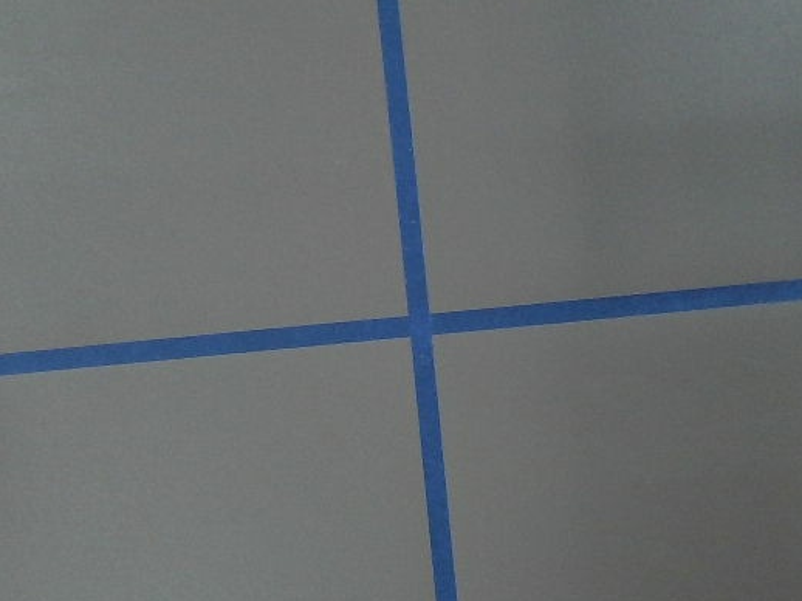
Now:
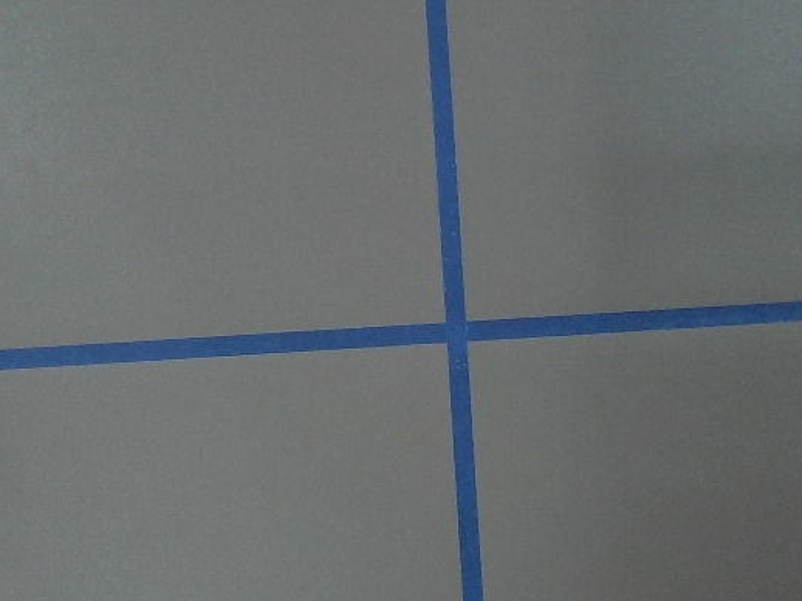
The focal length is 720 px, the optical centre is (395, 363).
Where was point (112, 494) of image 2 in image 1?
[71, 505]
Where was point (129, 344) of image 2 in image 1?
[81, 350]
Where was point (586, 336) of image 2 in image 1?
[555, 325]
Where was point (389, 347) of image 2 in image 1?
[350, 344]
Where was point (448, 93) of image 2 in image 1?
[403, 74]
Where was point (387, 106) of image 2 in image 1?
[340, 90]
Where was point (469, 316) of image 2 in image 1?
[433, 308]
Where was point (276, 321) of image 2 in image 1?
[232, 320]
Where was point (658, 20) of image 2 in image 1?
out of view
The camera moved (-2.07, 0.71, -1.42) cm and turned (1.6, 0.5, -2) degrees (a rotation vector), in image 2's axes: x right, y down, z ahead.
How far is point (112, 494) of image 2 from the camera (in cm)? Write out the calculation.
In image 1: (71, 505)
Lens distortion: small
Corrected for the turn = (71, 505) rotated by (-1.6, -0.5, 2) degrees = (56, 515)
Disparity in x = 56 - 112 = -56 px
Pixels from centre = 56 - 395 = -339 px
Depth = (focal length × move right - pixels from centre × move ahead) / disparity = (720 × (-2.07) - (-339) × (-1.42)) / (-56) = (-1490.4 - 481.38) / (-56) = -1971.78 / (-56) = 35.2 cm
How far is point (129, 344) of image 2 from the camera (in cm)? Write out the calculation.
In image 1: (81, 350)
Lens distortion: small
Corrected for the turn = (81, 350) rotated by (-1.6, -0.5, 2) degrees = (74, 359)
Disparity in x = 74 - 129 = -55 px
Pixels from centre = 74 - 395 = -321 px
Depth = (focal length × move right - pixels from centre × move ahead) / disparity = (720 × (-2.07) - (-321) × (-1.42)) / (-55) = (-1490.4 - 455.82) / (-55) = -1946.22 / (-55) = 35.4 cm
